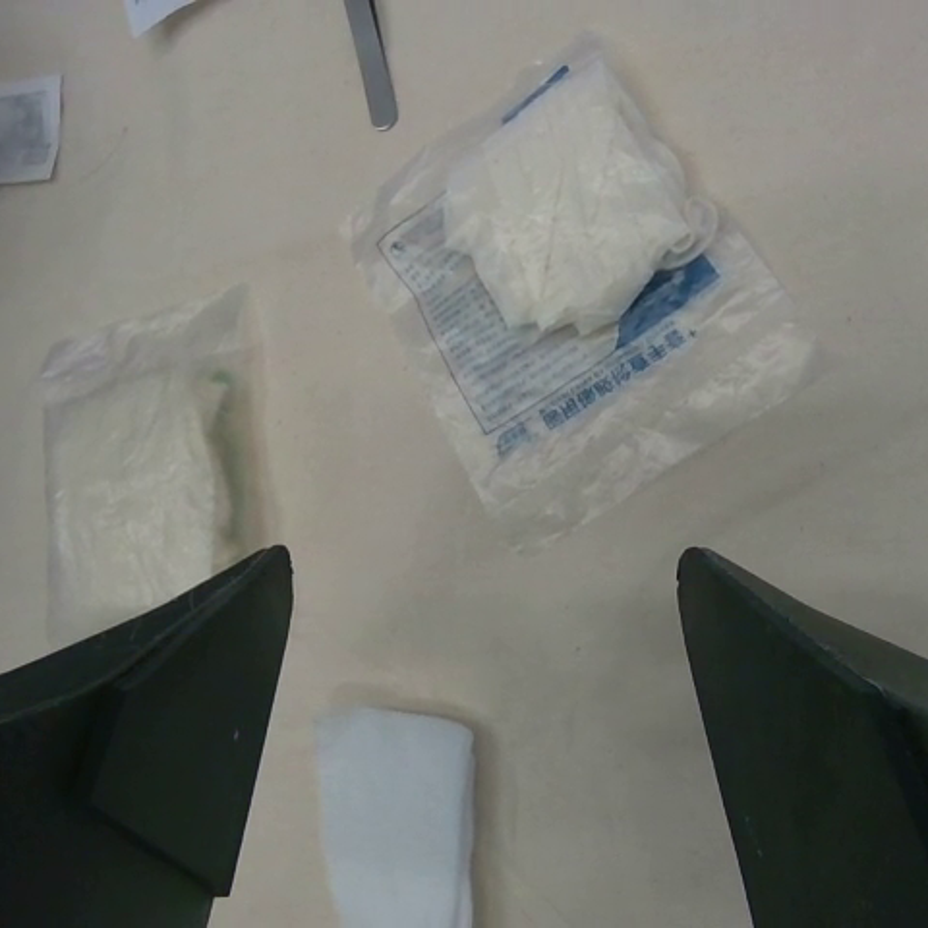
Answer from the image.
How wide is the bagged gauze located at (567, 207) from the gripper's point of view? About 2.5 inches
